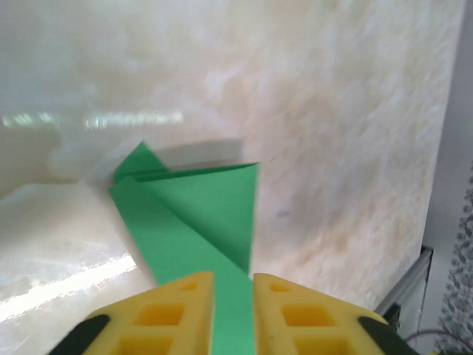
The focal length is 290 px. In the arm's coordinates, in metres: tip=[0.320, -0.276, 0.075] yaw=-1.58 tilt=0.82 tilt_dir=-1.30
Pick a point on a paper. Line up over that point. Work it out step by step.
Paper: at (188, 218)
Where the gripper would land: (149, 236)
Error right in the image ≈ 0.023 m
Error up in the image ≈ 0.002 m
Image right, in the arm's axes = (cos(yaw), sin(yaw)) = (cos(-1.58), sin(-1.58)) = (-0.009, -1.000)
Image up, in the arm's axes = (-sin(yaw), cos(yaw)) = (1.000, -0.009)
Move = error right × image right + error up × image up = 0.023 × (-0.009, -1.000) + 0.002 × (1.000, -0.009) = (0.002, -0.023) m
Goal = tip + move = (0.320, -0.276) + (0.002, -0.023) = (0.322, -0.299) m
Distance to move = √(0.002² + (-0.023)²) = 0.023 m
Lined up before moving (within 0.02 m)? 0.023 ≥ 0.02, so no
